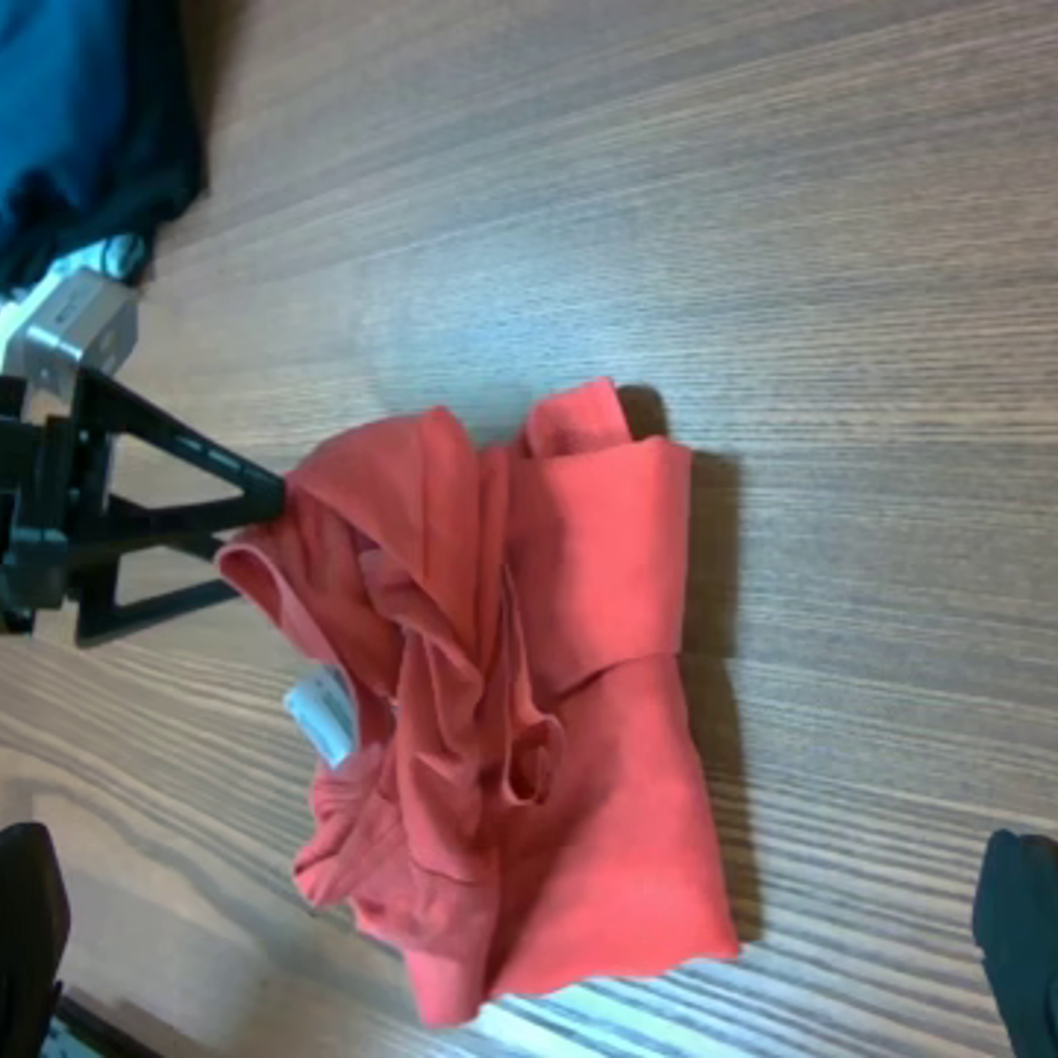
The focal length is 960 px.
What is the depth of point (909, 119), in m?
0.335
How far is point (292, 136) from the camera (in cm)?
54.3
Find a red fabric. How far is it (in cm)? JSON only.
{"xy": [462, 571], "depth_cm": 35.9}
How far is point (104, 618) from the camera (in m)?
0.385
